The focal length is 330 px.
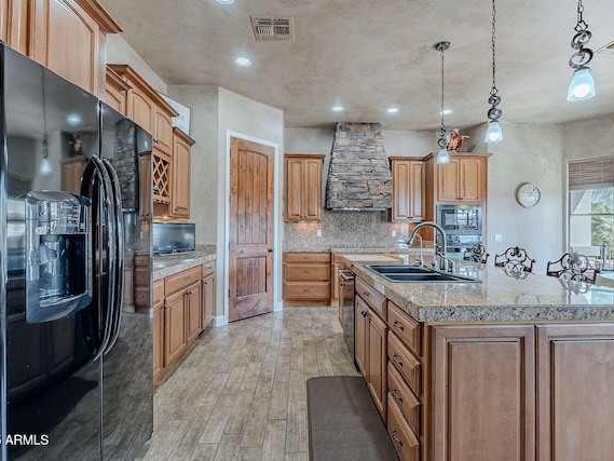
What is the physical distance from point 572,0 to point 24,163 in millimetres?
3726

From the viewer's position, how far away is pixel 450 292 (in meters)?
1.51

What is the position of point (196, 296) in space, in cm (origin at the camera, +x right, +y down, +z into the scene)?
(-112, 67, 335)

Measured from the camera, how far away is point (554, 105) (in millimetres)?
4785

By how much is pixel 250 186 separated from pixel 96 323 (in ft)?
11.4

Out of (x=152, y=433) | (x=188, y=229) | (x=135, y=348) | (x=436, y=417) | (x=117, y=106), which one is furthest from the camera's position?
(x=188, y=229)

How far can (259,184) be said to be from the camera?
15.5 ft

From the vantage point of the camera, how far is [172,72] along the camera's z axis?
394cm

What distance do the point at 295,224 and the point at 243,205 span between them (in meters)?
1.58

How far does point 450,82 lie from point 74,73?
4020 mm

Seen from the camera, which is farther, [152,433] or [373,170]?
[373,170]

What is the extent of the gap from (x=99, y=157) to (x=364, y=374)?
2.15 m

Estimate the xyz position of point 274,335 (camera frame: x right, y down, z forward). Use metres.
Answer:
(-0.38, 1.24, 3.86)

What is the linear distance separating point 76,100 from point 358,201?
15.3 ft

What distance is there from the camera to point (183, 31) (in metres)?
3.12

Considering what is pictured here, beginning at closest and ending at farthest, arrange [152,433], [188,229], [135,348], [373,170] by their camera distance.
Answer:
[135,348]
[152,433]
[188,229]
[373,170]

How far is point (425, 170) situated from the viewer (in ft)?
19.0

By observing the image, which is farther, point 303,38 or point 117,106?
point 303,38

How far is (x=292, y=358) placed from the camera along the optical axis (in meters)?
3.14

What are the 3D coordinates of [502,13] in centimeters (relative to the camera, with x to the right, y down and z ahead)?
(167, -186, 274)

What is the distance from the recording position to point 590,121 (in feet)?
17.2

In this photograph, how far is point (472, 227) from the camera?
17.8ft

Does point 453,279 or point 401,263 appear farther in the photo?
point 401,263
